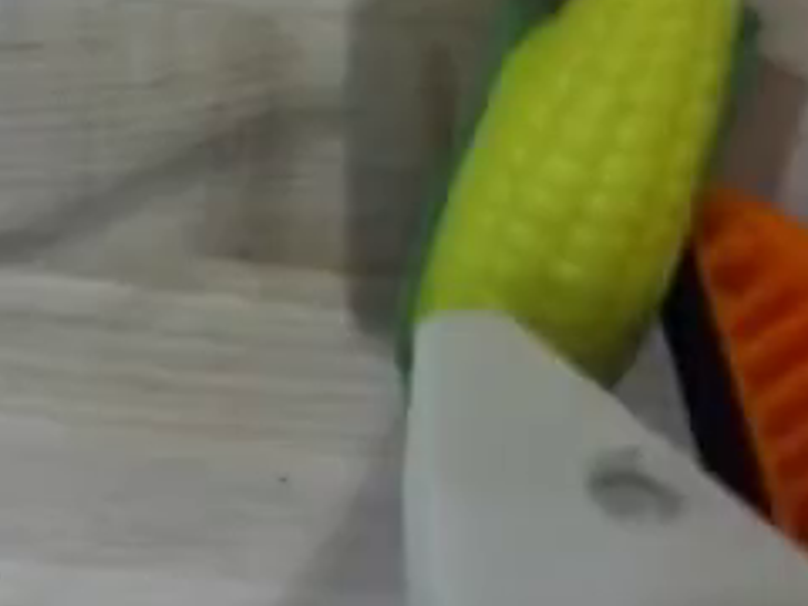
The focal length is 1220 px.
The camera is 17cm above the table.
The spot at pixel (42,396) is 0cm above the table.
